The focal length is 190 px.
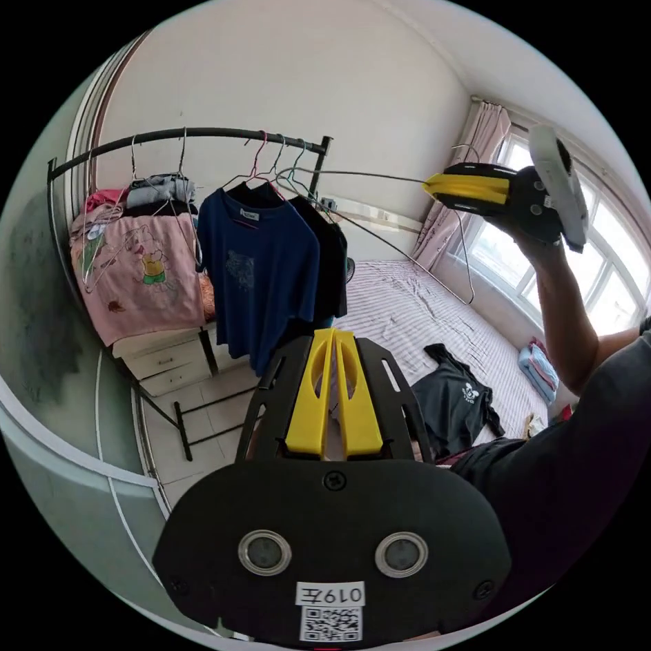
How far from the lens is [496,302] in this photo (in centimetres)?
197.0

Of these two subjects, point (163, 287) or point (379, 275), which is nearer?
point (163, 287)

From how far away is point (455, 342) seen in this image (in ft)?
4.87

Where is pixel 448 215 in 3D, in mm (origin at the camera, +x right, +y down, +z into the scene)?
(1599, -1452, 2019)

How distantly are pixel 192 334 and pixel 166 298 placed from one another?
0.28m

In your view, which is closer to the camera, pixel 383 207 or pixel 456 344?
pixel 456 344

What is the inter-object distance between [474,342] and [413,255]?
59.94 inches

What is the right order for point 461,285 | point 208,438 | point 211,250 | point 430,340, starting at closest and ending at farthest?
point 211,250 < point 208,438 < point 430,340 < point 461,285

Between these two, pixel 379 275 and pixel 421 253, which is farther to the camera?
pixel 421 253

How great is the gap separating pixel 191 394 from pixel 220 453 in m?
0.53

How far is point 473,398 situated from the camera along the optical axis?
1039mm

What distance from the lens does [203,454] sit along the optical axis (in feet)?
3.26

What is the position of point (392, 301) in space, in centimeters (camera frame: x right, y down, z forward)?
(60.1, -22.1, 168.8)

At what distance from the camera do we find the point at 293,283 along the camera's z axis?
1.715 ft

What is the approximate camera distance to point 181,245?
0.81 meters

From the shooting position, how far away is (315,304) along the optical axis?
21.96 inches

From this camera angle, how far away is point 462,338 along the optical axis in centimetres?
157.1

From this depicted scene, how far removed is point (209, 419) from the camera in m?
1.19

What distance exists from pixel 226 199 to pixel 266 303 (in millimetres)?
371

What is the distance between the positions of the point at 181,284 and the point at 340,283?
0.94 m

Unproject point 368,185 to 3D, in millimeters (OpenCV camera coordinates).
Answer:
(407, -1338, 1559)

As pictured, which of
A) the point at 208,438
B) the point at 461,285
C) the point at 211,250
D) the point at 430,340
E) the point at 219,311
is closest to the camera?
the point at 211,250

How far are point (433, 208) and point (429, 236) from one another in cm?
40.7
